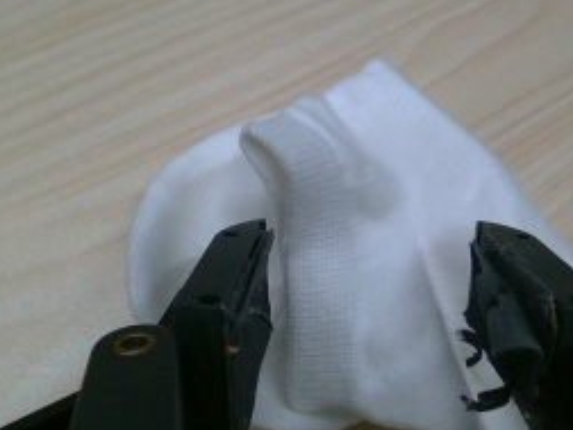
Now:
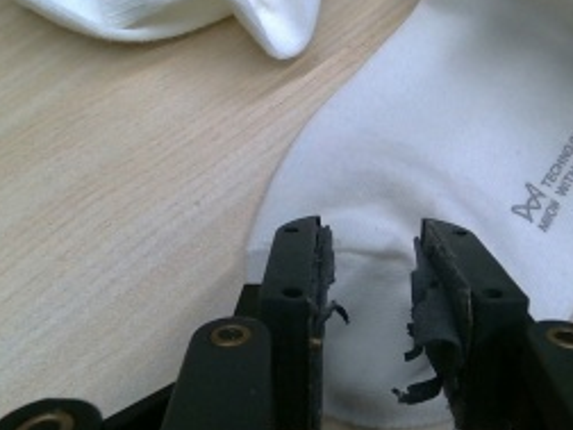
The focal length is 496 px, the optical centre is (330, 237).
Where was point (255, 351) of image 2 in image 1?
on the gripper
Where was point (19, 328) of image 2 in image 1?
out of view
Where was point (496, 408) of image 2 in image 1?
on the gripper
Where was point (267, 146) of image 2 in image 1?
out of view
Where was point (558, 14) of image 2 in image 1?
out of view
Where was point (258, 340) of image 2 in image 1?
on the gripper
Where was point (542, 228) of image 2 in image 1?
out of view
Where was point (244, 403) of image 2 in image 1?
on the gripper
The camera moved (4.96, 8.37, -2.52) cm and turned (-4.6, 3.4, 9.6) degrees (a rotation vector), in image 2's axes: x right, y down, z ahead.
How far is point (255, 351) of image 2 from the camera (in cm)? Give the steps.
Same point in image 1: it moves with the camera, so can't triangulate
Depth ~ 6.3 cm
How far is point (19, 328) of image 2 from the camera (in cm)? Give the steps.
Same point in image 1: out of view, so can't triangulate
Depth ~ 10.5 cm
